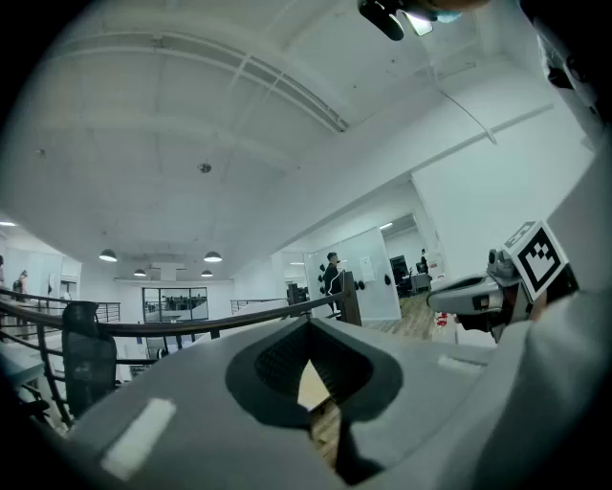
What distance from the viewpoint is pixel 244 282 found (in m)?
5.05

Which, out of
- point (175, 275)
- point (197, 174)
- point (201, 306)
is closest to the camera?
point (197, 174)

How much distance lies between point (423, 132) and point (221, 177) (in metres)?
3.38

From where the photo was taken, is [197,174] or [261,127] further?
[197,174]

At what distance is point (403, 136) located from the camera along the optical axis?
4.225ft

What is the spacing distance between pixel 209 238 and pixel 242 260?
1317mm

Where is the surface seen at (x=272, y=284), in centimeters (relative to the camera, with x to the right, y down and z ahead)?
(-97.9, 103.0, 384.0)

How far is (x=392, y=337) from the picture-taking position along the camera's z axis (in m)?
0.07

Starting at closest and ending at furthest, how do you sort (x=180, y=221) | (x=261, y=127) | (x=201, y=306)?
1. (x=261, y=127)
2. (x=180, y=221)
3. (x=201, y=306)

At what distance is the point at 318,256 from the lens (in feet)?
16.14

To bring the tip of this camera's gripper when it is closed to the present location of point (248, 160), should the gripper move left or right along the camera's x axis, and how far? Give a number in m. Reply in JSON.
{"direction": "left", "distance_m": 1.131}

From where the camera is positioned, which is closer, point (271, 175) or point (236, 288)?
point (271, 175)

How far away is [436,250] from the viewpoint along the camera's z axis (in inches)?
73.75

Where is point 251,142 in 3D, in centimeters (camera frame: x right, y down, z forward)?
(-98.4, -183.5, 208.7)

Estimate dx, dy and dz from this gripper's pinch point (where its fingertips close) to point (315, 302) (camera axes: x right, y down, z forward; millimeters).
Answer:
(69, 523, 1327)

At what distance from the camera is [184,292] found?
4.66 m

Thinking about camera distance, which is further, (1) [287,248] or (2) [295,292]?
(1) [287,248]

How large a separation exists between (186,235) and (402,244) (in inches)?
262.79

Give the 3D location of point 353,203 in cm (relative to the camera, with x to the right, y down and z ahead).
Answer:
(62.5, -60.3, 187.6)

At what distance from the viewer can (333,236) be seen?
14.754ft

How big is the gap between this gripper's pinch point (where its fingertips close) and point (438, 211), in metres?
1.76

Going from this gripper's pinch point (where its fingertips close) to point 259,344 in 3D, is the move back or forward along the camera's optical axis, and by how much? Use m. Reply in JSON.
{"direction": "back", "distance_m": 0.045}

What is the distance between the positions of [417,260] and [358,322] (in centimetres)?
328.2

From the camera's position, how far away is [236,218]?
3823mm

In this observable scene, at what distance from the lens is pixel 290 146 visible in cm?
236.6

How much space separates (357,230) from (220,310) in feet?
19.31

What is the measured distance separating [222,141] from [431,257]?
4.00 m
